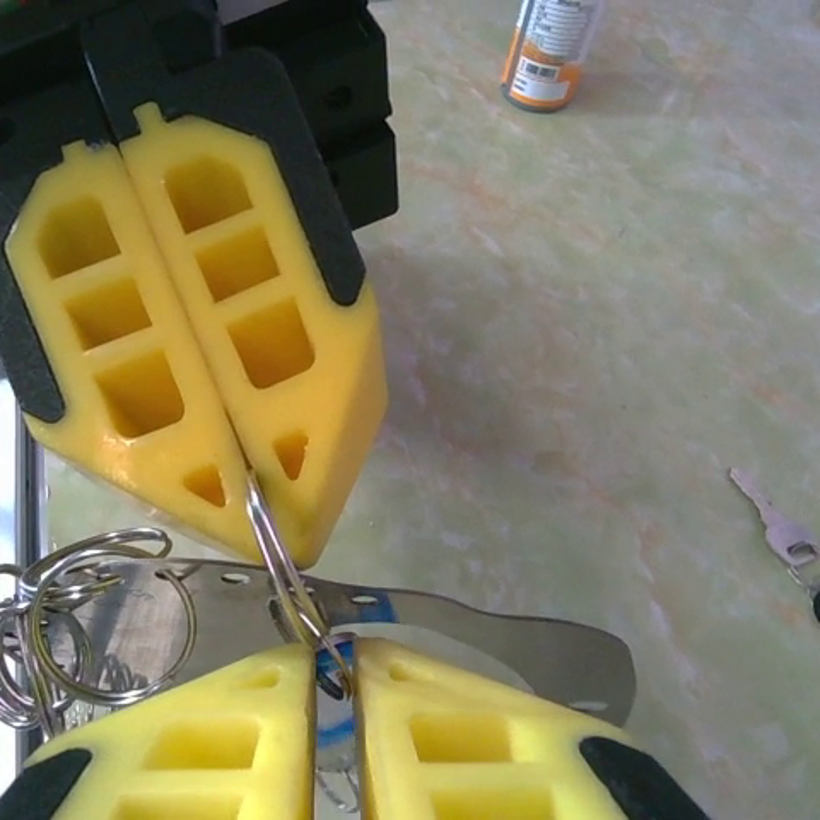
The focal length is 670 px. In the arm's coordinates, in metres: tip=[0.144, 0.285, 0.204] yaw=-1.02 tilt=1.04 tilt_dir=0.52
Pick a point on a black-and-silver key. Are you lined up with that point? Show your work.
Black-and-silver key: at (793, 544)
Where the gripper would land if lowered vertically: (314, 797)
Gap right in the picture ≈ 0.224 m
Gap up in the picture ≈ 0.098 m
Picture right, in the arm's axes = (cos(yaw), sin(yaw)) = (cos(-1.02), sin(-1.02)) = (0.523, -0.852)
Picture up, in the arm's axes = (-sin(yaw), cos(yaw)) = (0.852, 0.523)
Move = gap right * picture right + gap up * picture up = 0.224 * (0.523, -0.852) + 0.098 * (0.852, 0.523) = (0.201, -0.140) m
New position = tip + move = (0.144, 0.285) + (0.201, -0.140) = (0.345, 0.145) m
Distance to move = sqrt(0.201^2 + (-0.140)^2) = 0.245 m
Lined up (within 0.02 m)? 0.245 >= 0.02, so no
